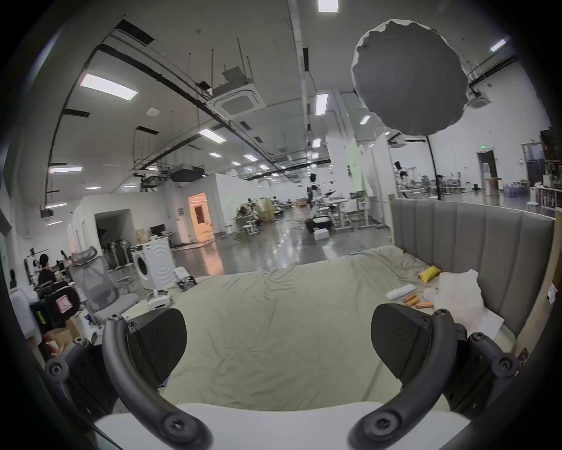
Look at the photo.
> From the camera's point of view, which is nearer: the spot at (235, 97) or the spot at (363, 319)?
spot at (363, 319)
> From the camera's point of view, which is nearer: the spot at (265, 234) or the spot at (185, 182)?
spot at (265, 234)
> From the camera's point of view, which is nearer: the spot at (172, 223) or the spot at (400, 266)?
spot at (400, 266)
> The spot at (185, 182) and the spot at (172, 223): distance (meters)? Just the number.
2.11
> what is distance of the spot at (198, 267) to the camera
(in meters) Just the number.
3.56
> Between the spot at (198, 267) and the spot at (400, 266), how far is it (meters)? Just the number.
3.92
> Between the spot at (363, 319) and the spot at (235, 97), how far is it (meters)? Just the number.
3.82
